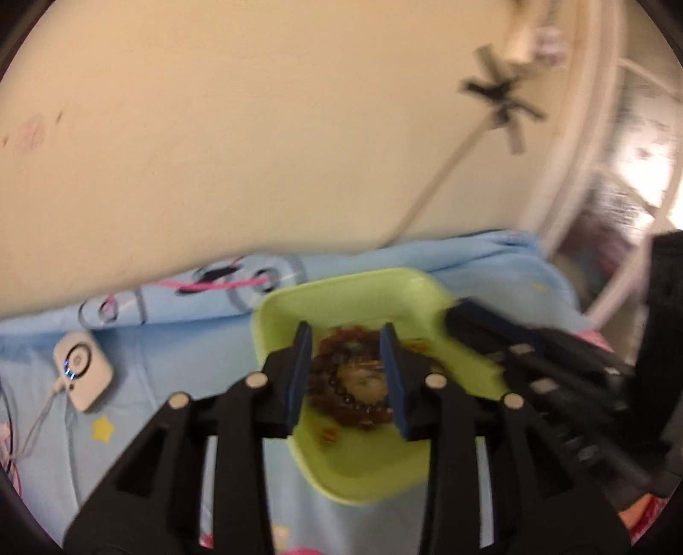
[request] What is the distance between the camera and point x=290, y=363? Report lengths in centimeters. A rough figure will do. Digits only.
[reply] 9
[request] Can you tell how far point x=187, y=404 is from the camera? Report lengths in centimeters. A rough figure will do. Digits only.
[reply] 6
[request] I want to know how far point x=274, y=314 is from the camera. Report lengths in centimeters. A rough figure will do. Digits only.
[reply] 20
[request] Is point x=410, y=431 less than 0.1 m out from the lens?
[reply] Yes.
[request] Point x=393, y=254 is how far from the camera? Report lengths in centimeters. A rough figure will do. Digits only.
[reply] 29
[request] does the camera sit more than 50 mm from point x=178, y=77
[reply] Yes.
